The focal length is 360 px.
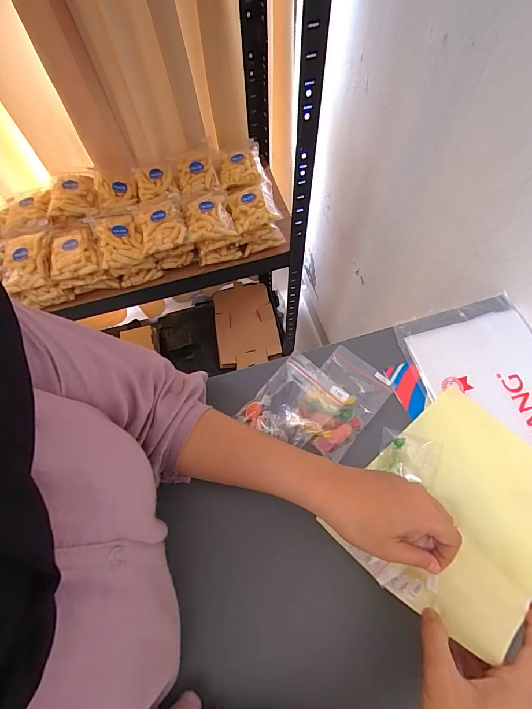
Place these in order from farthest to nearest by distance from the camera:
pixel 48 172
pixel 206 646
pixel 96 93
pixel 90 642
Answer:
1. pixel 48 172
2. pixel 96 93
3. pixel 206 646
4. pixel 90 642

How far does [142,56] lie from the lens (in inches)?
29.87

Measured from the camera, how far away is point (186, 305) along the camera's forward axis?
53.44 inches

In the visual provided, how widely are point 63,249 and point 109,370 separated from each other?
1.591 feet

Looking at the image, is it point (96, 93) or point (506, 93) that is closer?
point (506, 93)

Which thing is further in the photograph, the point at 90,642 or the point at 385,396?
the point at 385,396

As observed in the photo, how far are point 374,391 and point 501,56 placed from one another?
373 mm

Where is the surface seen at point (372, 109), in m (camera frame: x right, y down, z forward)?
(0.193, -0.444, 0.650)

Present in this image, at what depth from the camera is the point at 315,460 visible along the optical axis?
298 mm

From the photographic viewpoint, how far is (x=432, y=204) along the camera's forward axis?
559mm

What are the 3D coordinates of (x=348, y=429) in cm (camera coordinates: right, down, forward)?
(8.7, 7.9, 37.6)

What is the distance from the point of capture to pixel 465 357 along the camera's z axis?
40.9cm

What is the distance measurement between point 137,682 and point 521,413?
16.26 inches

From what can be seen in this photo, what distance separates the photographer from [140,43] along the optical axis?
73.6 centimetres

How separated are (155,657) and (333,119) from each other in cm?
90.8

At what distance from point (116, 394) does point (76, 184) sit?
62.2 centimetres

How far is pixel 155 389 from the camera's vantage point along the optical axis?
0.324m

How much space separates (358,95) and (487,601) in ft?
2.578

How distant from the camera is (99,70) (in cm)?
69.7

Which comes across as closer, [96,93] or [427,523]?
[427,523]

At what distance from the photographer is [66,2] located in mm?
586

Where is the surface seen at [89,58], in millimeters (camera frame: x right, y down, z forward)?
(-331, -555, 672)

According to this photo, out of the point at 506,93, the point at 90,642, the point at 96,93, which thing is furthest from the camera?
the point at 96,93
